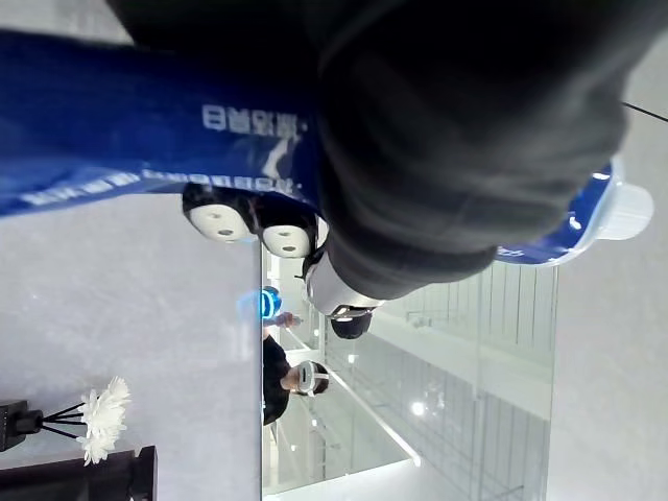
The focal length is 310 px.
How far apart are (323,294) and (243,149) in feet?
0.200

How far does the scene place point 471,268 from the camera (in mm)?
77

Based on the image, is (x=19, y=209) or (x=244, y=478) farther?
(x=244, y=478)

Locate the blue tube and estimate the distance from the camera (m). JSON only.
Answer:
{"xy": [126, 115], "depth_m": 0.068}

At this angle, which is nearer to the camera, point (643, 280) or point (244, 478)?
point (244, 478)

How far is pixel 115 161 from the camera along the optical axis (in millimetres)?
68

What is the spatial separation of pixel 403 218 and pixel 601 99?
39 millimetres

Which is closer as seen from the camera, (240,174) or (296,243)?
(240,174)

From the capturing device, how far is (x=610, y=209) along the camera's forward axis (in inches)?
5.08

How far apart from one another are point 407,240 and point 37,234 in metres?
0.394

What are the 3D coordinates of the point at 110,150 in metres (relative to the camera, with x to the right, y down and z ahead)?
(-0.049, -0.024, 0.067)

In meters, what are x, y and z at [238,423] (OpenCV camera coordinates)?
(-0.133, 0.200, 0.402)

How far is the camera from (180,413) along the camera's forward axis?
37.3 centimetres

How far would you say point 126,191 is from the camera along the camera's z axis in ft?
0.259

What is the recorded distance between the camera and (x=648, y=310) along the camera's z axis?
0.771 metres

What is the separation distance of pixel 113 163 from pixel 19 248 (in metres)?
0.354

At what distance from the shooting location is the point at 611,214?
0.429 ft

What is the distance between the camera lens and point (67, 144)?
63 millimetres

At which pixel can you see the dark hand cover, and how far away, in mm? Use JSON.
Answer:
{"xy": [448, 126], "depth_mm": 56}
